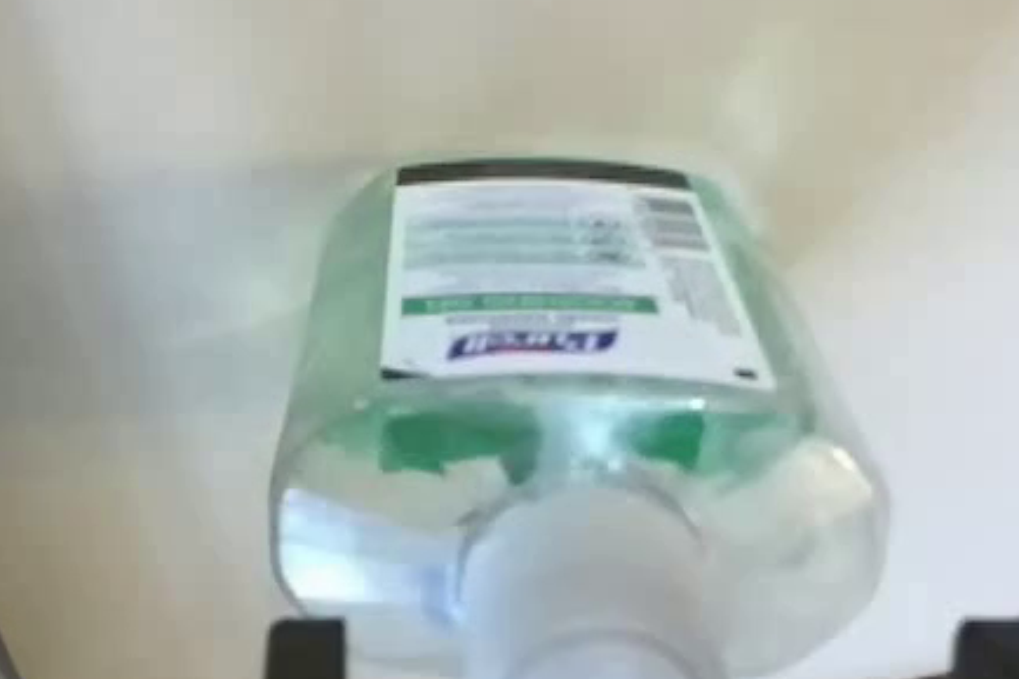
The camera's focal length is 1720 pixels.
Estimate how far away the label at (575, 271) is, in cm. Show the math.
Real span ≈ 4.6 cm
Endpoints: (388, 265), (733, 277)
Apparent span = sqrt((733 - 388)^2 + (277 - 265)^2) = 345 px
Depth = focal length * real span / apparent span = 1720 * 4.6 / 345 = 22.9 cm
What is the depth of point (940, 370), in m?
0.301
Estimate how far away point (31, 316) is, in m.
0.307
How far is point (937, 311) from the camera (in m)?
0.296
